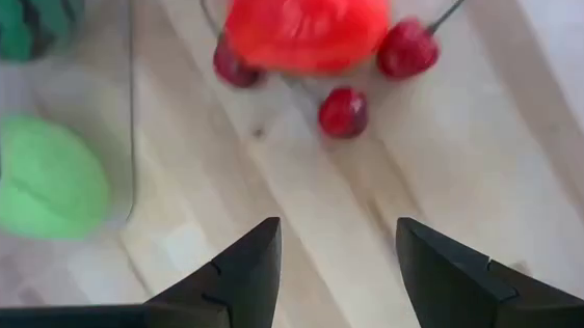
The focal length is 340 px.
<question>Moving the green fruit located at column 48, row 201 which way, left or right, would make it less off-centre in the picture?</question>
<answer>Right.</answer>
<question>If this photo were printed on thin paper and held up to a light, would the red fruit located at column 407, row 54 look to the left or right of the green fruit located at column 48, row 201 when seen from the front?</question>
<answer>Right.</answer>
